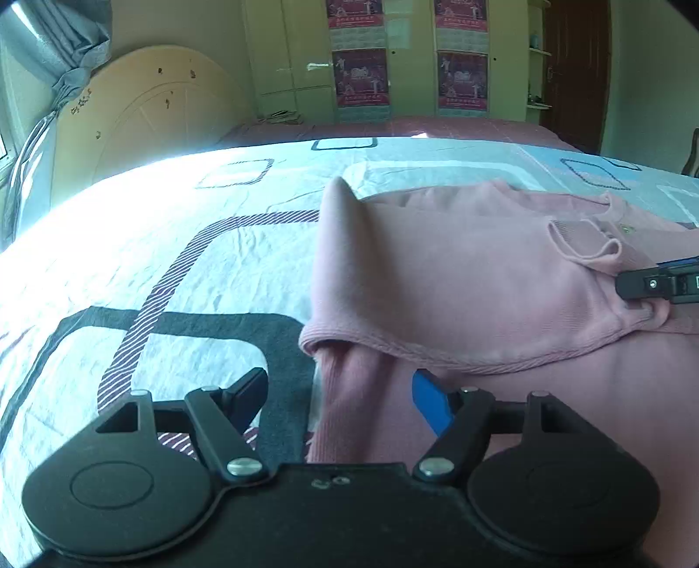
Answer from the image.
The distance from the surface at (500, 111) to the surface at (502, 89) is 0.19 metres.
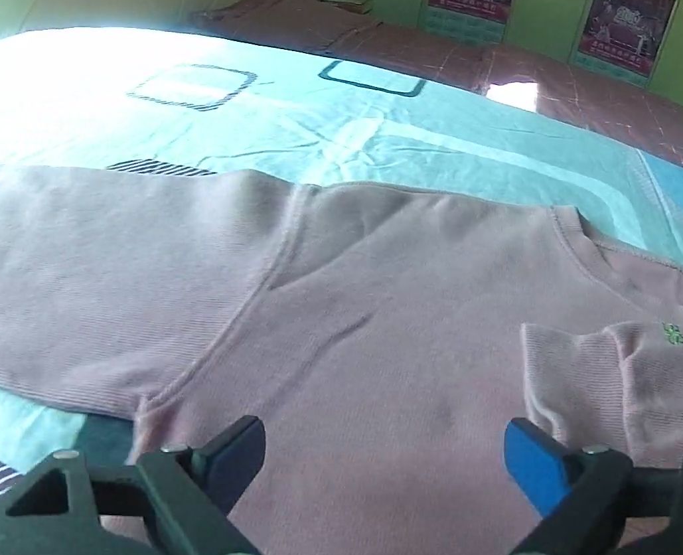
The distance from the surface at (662, 107) to the surface at (348, 223) is 1.72 metres.
